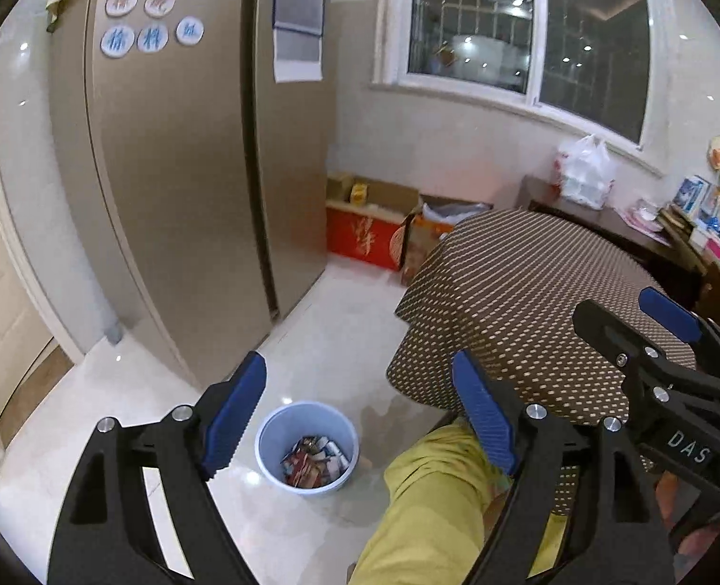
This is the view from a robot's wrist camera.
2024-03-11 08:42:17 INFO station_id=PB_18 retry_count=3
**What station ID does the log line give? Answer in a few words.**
PB_18

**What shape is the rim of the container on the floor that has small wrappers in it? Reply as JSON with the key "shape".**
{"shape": "round"}

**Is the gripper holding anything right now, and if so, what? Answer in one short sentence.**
The gripper doesn't appear to be holding anything.

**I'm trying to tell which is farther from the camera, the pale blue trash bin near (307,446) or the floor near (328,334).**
It would be the floor.

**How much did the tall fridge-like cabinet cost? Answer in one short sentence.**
I can't tell its price from the photo.

